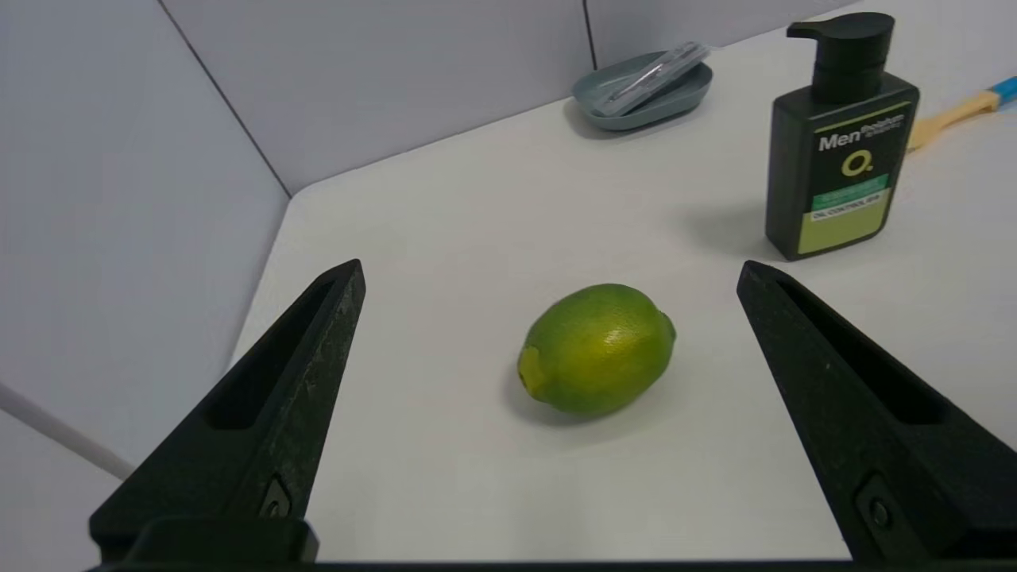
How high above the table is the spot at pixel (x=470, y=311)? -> It's 0mm up.
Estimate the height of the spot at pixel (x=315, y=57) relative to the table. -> Its height is 133mm.
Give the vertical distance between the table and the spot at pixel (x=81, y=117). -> Its height is 193mm.
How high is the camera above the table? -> The camera is at 252mm.
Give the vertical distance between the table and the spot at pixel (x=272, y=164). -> It's 41mm up.
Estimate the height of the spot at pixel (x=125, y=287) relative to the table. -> It's 103mm up.
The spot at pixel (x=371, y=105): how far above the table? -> Its height is 66mm.
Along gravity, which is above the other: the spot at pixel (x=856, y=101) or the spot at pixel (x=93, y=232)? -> It's the spot at pixel (x=93, y=232).
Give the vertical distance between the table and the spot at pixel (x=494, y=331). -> Its height is 0mm.
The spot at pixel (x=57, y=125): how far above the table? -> Its height is 198mm.
